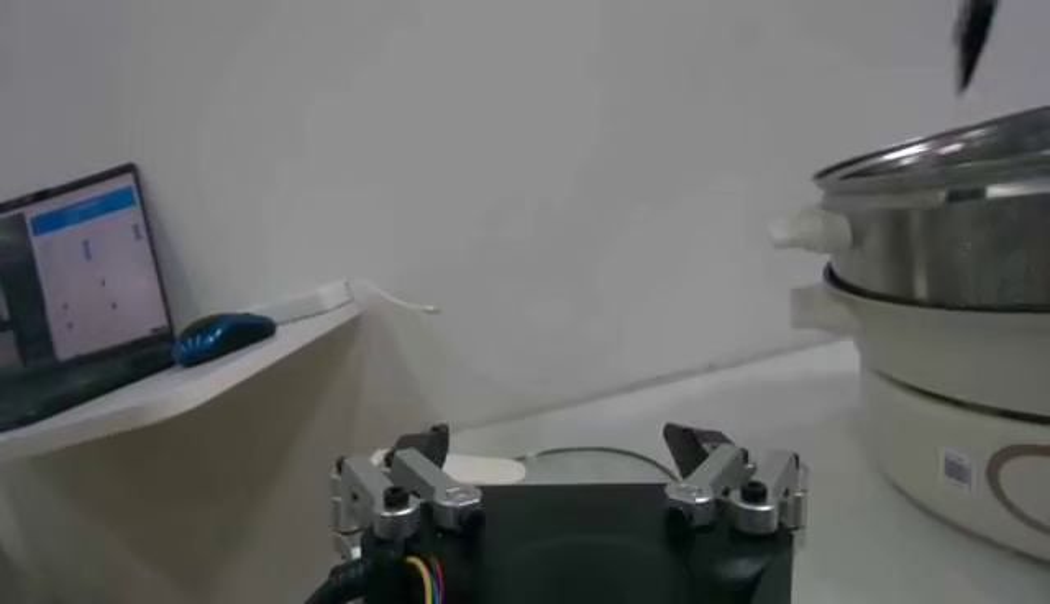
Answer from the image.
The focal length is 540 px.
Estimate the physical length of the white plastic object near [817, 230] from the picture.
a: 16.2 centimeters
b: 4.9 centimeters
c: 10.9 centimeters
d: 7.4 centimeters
b
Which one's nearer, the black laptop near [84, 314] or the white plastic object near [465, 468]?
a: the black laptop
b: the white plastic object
b
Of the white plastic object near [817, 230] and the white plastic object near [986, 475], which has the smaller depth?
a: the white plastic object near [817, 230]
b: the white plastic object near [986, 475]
b
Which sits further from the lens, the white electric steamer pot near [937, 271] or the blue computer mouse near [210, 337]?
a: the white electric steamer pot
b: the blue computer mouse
b
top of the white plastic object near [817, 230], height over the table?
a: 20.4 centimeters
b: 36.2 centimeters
a
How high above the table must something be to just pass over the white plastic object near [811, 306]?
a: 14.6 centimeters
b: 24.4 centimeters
a
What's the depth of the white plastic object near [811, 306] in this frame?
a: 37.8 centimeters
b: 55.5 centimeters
a
